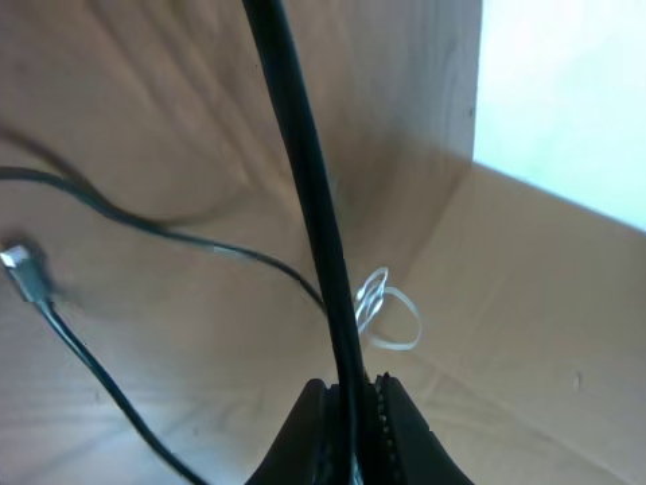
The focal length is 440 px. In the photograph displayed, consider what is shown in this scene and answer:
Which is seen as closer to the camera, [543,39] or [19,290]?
[19,290]

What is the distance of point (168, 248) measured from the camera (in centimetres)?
25.8

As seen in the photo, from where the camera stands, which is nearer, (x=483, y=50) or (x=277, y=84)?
(x=277, y=84)

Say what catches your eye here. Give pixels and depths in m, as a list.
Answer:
- silver plug (22, 264): 0.187 m

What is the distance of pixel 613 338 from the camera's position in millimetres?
755

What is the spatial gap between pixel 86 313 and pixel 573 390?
0.81 metres

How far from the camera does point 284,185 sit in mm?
332

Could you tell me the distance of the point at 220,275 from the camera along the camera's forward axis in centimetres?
31.7

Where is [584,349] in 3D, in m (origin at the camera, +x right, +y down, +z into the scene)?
(0.476, 0.195, 0.765)

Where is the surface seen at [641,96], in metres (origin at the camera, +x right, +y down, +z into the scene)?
(0.392, -0.180, 0.513)

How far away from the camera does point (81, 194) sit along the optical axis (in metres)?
0.20

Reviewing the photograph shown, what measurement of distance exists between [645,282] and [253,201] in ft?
2.59

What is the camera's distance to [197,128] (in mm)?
232

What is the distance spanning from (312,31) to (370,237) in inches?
13.24

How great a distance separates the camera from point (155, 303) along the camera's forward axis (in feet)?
0.89

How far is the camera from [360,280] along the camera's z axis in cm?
62.9

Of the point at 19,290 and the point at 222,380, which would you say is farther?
the point at 222,380

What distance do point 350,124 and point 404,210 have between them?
11.73 inches
